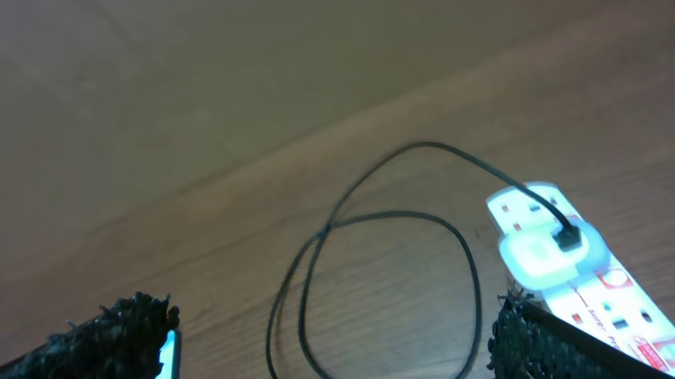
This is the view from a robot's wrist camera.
Tell me which way, left or right, the TCP should go for the power strip at (x=603, y=303).
Answer:
right
Range to the power strip at (x=603, y=303), in centimeters?
Answer:
25.1
